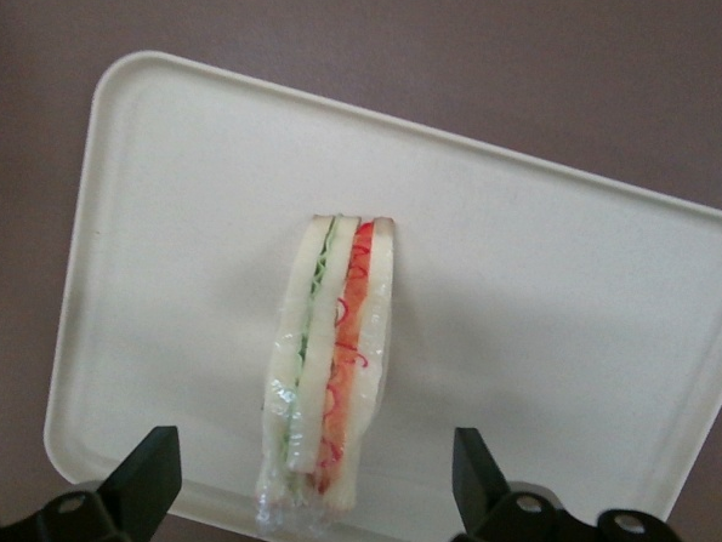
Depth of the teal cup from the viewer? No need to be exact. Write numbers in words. no teal cup visible
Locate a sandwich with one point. x=327, y=368
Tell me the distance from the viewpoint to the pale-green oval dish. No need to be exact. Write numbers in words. not in view
